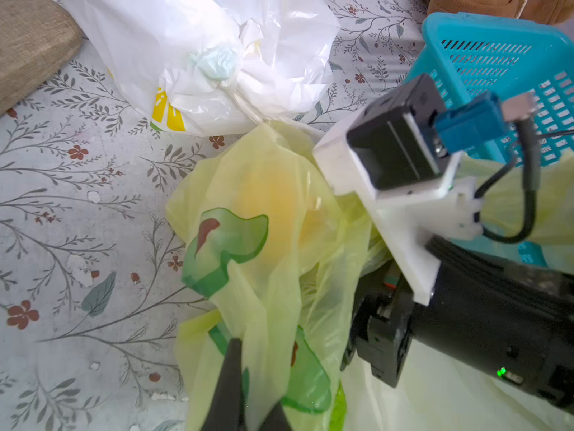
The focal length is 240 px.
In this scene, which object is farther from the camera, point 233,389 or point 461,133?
point 461,133

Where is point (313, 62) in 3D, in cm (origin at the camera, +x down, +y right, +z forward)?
(-12.6, 2.1, 21.6)

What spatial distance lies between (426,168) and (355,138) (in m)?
0.026

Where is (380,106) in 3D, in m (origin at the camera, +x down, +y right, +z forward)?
(-0.040, 0.035, 0.100)

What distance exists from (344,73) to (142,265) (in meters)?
0.325

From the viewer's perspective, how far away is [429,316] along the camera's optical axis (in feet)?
0.425

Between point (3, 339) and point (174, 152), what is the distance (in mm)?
179

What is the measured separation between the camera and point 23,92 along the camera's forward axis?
169 millimetres

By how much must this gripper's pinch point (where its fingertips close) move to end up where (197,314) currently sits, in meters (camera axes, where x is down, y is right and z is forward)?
(0.025, -0.058, 0.091)

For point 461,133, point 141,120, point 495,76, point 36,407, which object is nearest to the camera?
point 461,133

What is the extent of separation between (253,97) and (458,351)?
7.13 inches

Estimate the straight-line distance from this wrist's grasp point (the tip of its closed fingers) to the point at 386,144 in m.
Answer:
0.090

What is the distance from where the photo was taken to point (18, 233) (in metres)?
0.153

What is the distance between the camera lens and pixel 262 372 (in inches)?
2.87

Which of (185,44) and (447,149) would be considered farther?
(185,44)

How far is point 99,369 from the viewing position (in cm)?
15.3

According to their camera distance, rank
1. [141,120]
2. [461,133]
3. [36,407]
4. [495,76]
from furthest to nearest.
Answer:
[495,76]
[141,120]
[36,407]
[461,133]

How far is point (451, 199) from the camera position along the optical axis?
0.104 meters

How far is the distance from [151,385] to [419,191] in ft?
0.663

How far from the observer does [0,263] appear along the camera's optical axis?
0.475ft

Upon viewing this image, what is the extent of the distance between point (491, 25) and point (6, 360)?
1.728ft

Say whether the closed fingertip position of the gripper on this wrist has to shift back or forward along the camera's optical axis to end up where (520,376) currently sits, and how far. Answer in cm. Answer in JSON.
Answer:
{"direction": "forward", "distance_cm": 2.1}

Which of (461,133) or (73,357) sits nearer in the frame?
(461,133)

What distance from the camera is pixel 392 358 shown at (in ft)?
0.426

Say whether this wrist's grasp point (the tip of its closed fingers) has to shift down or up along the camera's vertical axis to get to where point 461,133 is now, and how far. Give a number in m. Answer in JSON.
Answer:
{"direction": "up", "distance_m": 0.077}

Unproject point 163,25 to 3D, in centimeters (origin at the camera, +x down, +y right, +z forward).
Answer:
(-10.4, -7.2, 13.0)

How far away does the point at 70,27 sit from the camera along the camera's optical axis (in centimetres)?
18.7
